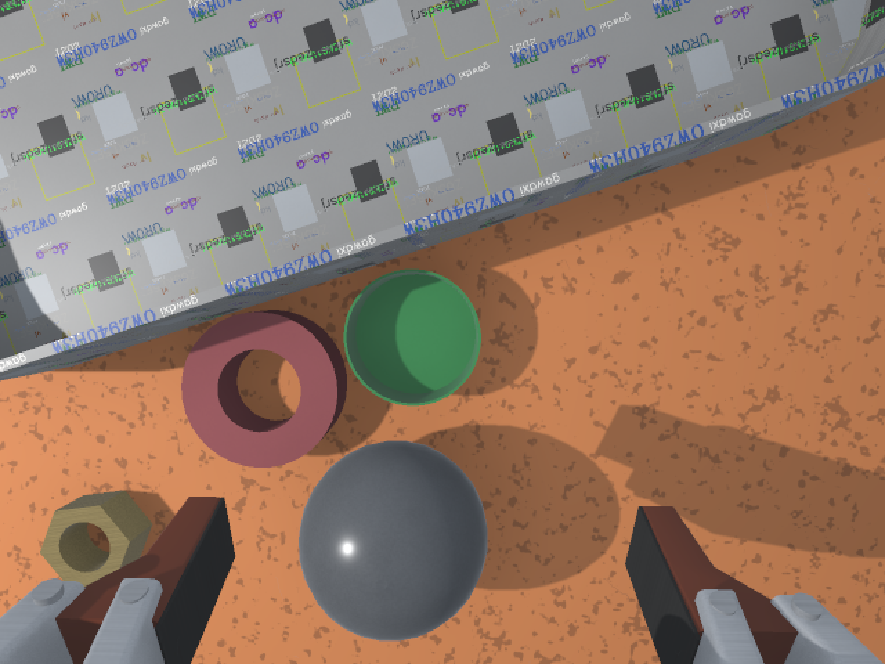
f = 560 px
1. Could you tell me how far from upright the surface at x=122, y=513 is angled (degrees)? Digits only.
0
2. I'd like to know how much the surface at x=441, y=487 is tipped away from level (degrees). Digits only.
63
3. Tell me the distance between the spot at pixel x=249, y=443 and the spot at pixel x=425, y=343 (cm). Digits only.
8
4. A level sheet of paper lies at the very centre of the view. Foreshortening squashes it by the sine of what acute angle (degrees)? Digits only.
85
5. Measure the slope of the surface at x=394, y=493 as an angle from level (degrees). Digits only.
49
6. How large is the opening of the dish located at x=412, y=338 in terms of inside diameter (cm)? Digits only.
5
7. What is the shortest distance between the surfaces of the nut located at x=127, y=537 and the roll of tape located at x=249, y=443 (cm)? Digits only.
5
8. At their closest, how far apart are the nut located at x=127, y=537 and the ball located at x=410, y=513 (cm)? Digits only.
8
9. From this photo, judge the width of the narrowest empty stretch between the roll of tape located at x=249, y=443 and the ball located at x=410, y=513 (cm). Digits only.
1
